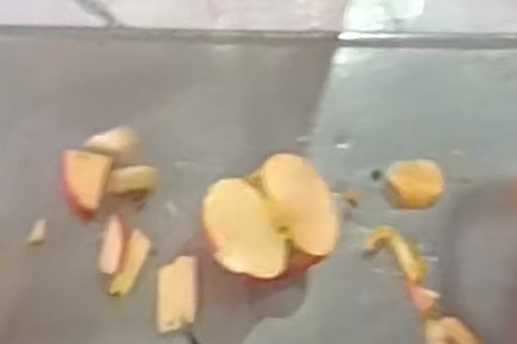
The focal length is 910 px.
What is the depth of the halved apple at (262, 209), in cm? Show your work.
Opposite edges: (208, 247), (331, 191)
Actual size ≈ 8.4 cm
Size in the image = √((331 - 208)² + (247 - 191)²) = 135 px
Distance from the camera = focal length · actual size / size in the image = 910 · 8.4 / 135 = 56.6 cm
